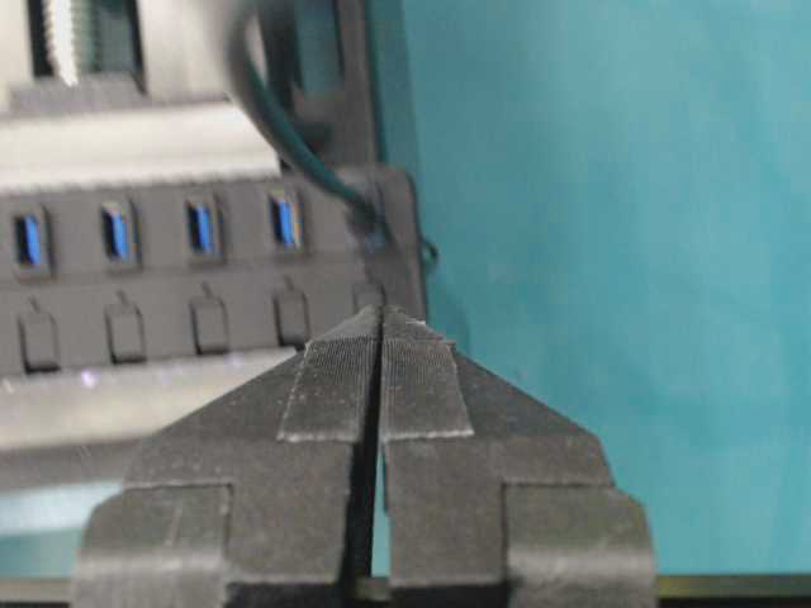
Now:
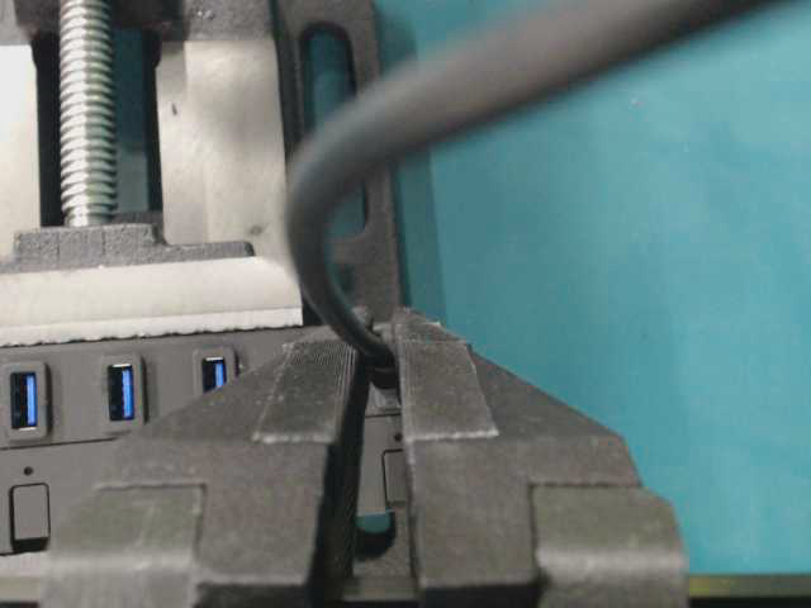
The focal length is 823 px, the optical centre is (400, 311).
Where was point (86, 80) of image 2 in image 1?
out of view
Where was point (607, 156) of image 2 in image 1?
[575, 12]
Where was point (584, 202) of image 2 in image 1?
[552, 57]
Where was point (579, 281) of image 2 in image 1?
[544, 135]
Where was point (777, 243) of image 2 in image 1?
[737, 99]
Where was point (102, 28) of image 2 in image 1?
out of view
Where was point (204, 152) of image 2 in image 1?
[181, 3]
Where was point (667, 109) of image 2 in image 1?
out of view
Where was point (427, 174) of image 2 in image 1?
[399, 29]
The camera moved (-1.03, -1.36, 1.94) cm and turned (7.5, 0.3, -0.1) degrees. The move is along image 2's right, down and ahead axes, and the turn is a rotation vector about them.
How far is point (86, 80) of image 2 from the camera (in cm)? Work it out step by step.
Match in image 1: out of view, so can't triangulate
Estimated depth: about 21.0 cm
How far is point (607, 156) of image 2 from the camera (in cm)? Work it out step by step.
Match in image 1: (575, 12)
Lens distortion: small
With the camera's turn undone = (575, 12) rotated by (-7.5, -0.3, 0.1) degrees = (564, 130)
Shift in x = 564 - 607 = -43 px
Pixels from centre = 564 - 400 = 164 px
Depth = (focal length * move right - pixels from centre * move ahead) / shift = (823 * (-1.03) - 164 * 1.94) / (-43) = (-847.69 - 318.16) / (-43) = -1165.85 / (-43) = 27.1 cm
